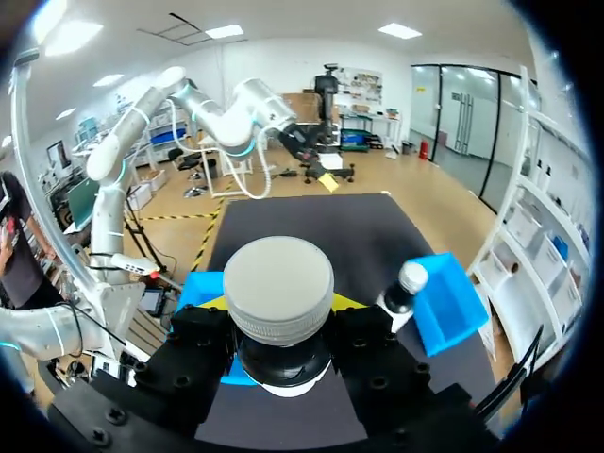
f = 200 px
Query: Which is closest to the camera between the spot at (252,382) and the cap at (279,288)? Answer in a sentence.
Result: Between the spot at (252,382) and the cap at (279,288), the one that comes first in depth is the cap at (279,288).
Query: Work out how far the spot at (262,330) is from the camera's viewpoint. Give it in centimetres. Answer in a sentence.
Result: In this image, the depth of the spot at (262,330) is roughly 6.6 centimetres.
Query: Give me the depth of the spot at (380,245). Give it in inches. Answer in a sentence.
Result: Seen from the camera, the spot at (380,245) lies at a depth of 21.9 inches.
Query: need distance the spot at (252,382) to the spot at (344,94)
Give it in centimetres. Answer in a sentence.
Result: From the spot at (252,382) to the spot at (344,94) it is 470.7 centimetres.
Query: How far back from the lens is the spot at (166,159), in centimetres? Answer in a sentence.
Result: From where the picture was taken, the spot at (166,159) is about 367.3 centimetres away.
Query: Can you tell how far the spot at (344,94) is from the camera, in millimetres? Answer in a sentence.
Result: The distance from the camera to the spot at (344,94) is 3625 millimetres.
